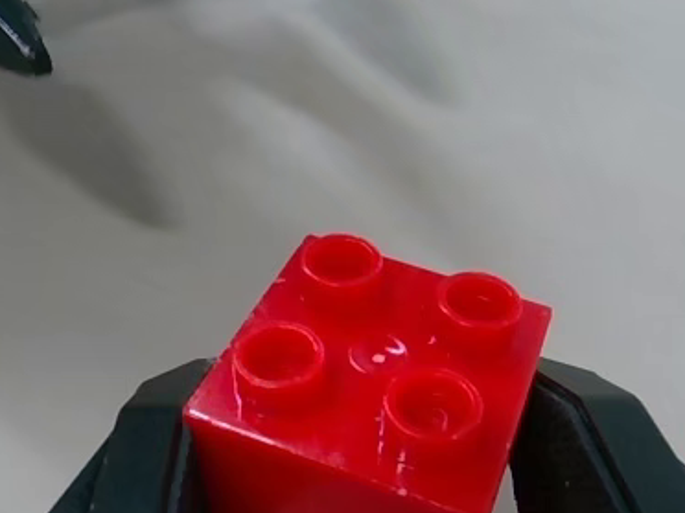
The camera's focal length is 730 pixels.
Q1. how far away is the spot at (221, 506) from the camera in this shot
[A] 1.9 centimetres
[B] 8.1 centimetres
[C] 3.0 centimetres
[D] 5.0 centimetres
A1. B

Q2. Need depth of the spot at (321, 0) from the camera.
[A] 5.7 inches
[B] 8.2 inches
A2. B

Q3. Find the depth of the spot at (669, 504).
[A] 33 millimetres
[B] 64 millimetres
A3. B

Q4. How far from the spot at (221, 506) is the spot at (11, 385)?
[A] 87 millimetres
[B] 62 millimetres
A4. B

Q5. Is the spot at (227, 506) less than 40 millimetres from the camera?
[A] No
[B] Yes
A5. A

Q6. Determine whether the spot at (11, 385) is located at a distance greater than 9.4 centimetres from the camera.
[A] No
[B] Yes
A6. B

